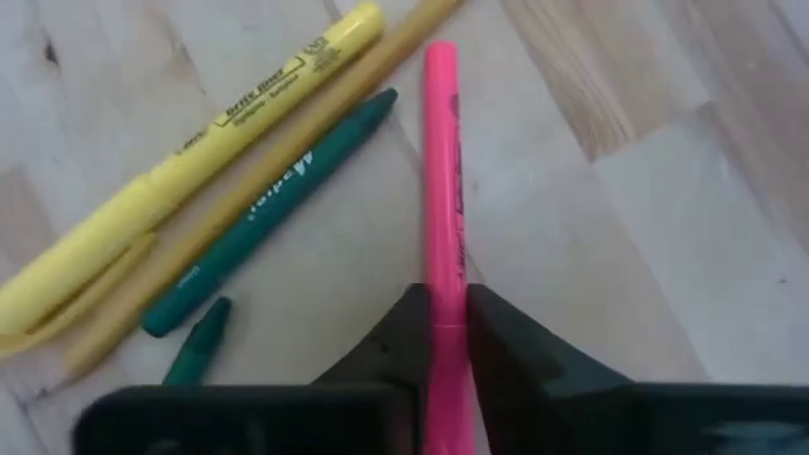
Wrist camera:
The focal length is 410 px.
If we cropped this photo down to only its right half, would the yellow highlighter at x=190, y=164 still be in it? -> no
To crop this photo so the pink highlighter at x=440, y=164 stays in but the yellow highlighter at x=190, y=164 is cut off, which side should I trim from, right or left? -> left
